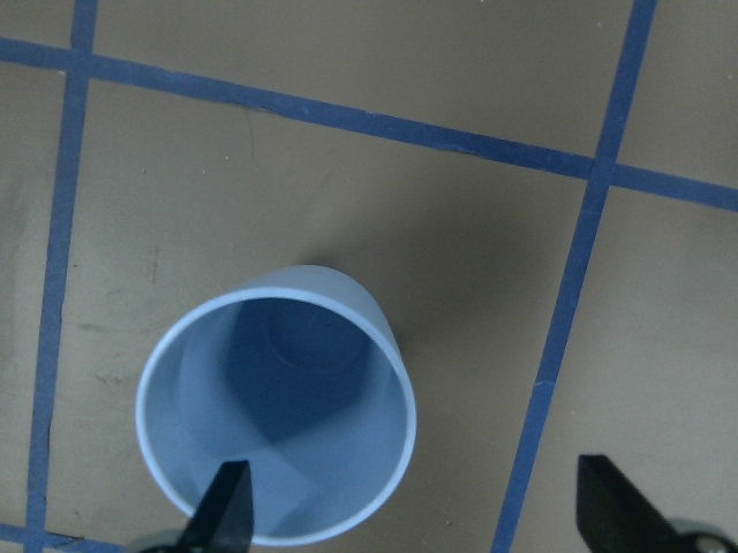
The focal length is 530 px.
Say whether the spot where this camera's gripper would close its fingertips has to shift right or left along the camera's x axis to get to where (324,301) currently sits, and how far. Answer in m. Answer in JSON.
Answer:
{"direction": "left", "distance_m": 0.025}

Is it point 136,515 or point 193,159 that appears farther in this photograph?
point 136,515

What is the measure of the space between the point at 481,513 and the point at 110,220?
8.97 inches

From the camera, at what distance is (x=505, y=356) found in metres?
0.253

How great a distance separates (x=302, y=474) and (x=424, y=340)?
0.296 feet

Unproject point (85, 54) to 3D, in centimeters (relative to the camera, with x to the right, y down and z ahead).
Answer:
(-12.5, -9.4, 22.9)

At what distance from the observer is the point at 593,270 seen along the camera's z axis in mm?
245

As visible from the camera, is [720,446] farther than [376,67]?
Yes

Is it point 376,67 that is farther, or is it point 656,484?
point 656,484

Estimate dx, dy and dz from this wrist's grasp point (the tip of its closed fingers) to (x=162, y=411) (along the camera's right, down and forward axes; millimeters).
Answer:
(-75, -18, 1)

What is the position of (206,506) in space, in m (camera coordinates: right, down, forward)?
(-0.038, 0.053, 0.120)

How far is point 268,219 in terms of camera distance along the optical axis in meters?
0.242

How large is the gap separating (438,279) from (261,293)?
0.120 meters

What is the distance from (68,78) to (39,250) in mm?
78

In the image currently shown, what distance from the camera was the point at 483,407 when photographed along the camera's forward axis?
0.258 metres

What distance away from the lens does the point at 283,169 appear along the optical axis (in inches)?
9.35

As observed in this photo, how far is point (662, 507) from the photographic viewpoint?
0.875 feet

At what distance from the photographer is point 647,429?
25.9 centimetres

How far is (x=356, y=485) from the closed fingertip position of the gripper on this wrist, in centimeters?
2.1

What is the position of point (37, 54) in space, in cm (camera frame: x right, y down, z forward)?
(-14.7, -9.5, 22.9)

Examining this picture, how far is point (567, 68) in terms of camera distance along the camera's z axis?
0.229 metres

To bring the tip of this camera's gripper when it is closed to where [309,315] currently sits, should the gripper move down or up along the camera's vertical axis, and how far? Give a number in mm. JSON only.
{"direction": "up", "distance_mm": 40}

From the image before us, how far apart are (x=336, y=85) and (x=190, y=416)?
147mm

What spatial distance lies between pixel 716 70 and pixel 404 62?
13.5cm

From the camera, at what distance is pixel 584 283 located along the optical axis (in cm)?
24.6
